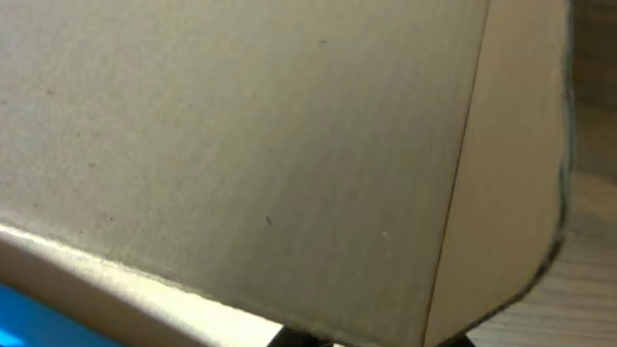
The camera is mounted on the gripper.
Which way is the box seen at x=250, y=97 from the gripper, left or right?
left
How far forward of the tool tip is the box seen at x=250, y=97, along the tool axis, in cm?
2.8 cm
